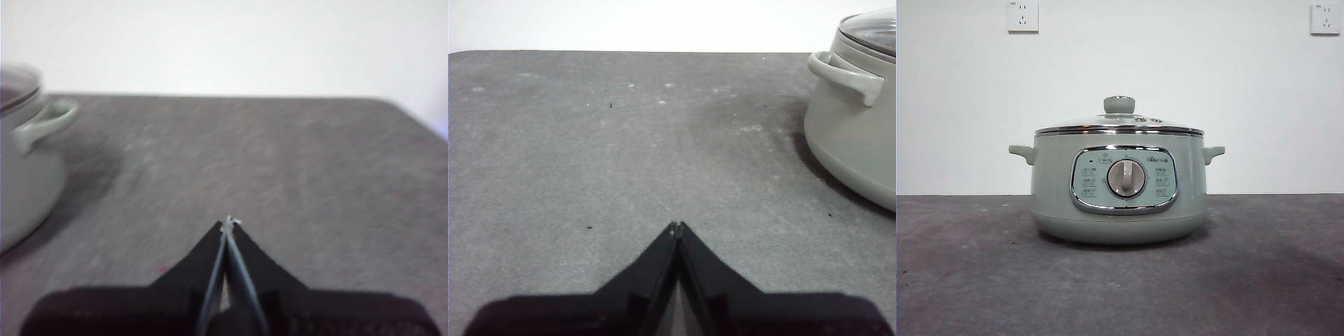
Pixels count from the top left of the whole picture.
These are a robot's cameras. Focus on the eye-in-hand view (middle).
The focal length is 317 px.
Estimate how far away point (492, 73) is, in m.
0.553
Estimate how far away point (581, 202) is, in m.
0.294
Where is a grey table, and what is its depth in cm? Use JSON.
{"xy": [623, 140], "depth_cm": 38.8}
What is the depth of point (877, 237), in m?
0.275
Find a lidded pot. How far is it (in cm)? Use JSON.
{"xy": [857, 134], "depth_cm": 28.0}
